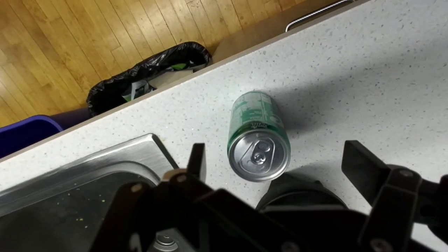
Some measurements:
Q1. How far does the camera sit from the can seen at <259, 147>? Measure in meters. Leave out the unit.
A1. 0.222

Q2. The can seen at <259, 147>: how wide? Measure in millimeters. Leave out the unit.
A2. 51

